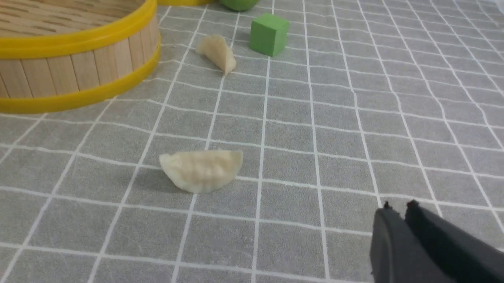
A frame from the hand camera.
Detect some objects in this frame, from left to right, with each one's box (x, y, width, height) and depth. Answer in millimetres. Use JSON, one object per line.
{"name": "yellow wooden basket", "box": [0, 0, 160, 114], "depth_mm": 286}
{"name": "white half-round piece", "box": [159, 150, 84, 44], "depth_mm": 263}
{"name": "white half-round piece", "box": [195, 35, 41, 40], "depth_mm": 398}
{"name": "green cube", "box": [249, 13, 40, 44], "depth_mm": 413}

